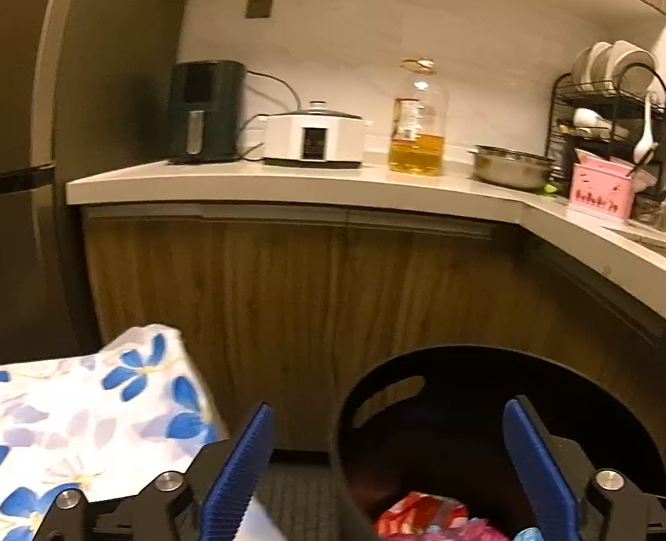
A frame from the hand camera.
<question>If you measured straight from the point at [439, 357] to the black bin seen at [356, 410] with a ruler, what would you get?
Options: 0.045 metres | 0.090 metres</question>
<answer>0.090 metres</answer>
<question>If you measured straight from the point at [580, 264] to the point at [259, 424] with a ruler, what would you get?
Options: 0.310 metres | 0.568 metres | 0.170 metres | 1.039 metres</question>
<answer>0.568 metres</answer>
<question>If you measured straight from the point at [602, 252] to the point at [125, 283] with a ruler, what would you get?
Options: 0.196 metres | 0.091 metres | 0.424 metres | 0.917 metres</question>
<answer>0.917 metres</answer>
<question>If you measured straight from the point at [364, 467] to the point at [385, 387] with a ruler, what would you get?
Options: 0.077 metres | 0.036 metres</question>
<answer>0.077 metres</answer>
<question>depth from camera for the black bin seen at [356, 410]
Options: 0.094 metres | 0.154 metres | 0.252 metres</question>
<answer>0.252 metres</answer>
